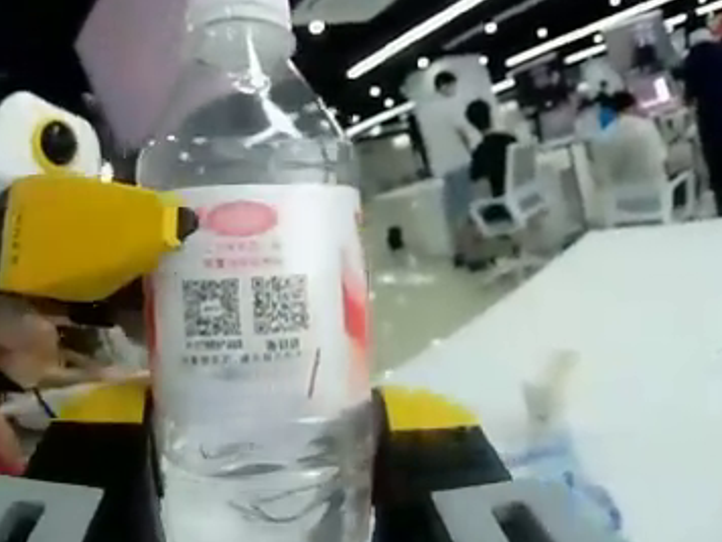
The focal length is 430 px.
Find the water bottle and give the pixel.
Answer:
(256, 350)

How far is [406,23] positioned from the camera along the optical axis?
4.268 meters

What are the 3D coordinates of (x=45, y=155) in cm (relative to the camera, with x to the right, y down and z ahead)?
(-13.0, -4.5, 14.0)

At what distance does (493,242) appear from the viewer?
3.435 metres

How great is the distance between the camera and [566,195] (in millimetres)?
3419

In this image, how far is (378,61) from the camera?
494.2 cm

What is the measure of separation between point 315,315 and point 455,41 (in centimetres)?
590.0

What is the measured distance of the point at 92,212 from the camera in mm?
68

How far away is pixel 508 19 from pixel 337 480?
605.2 centimetres

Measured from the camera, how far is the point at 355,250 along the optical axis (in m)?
0.097

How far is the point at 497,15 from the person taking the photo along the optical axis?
15.003 feet

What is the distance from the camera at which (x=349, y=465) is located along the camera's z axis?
0.300 feet

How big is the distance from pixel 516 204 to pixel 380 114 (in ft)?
9.921

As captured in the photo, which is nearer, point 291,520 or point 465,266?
point 291,520

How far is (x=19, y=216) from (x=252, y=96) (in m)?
0.058

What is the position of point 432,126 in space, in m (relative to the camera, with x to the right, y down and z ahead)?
(0.675, -1.246, 3.659)

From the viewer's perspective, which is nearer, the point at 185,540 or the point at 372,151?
the point at 185,540
